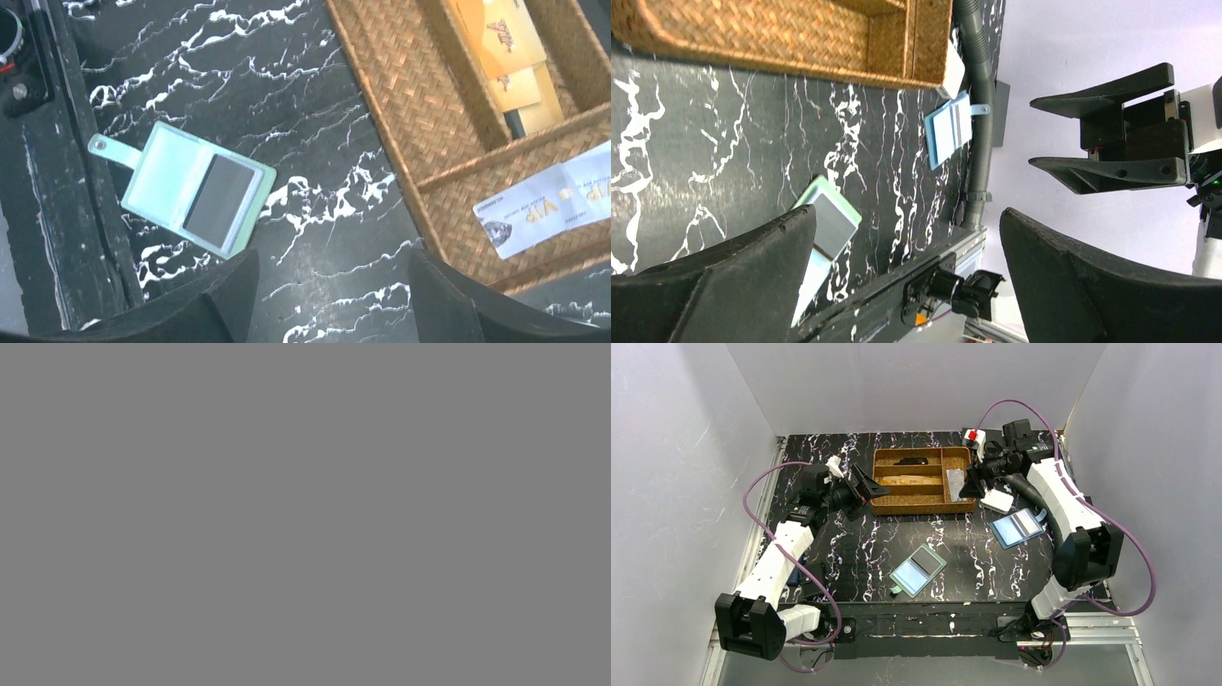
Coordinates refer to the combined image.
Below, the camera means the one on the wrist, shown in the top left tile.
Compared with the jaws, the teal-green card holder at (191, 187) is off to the left.
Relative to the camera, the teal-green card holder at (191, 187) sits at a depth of 391 millimetres.
